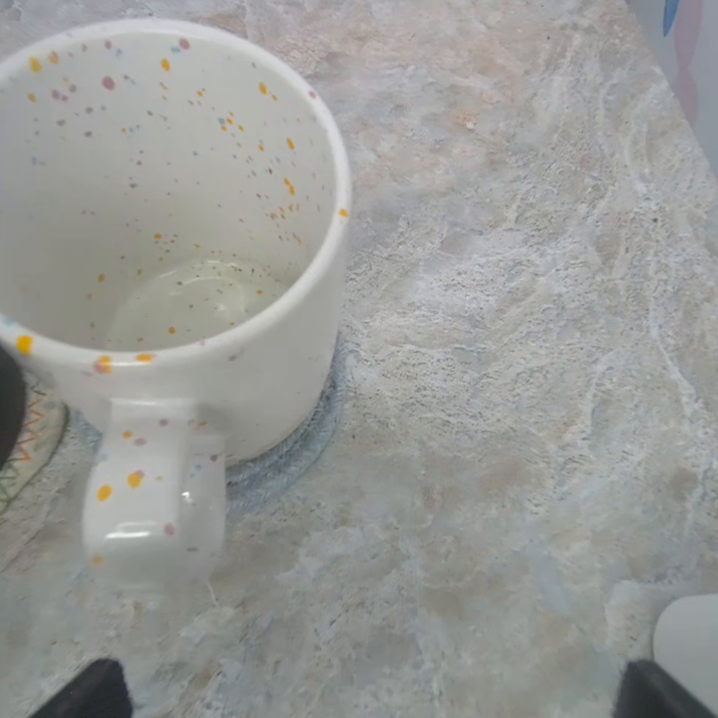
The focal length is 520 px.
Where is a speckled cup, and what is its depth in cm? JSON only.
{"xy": [143, 232], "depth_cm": 18.4}
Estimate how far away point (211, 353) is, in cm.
10.5
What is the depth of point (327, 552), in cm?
19.0
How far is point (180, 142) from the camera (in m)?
0.160
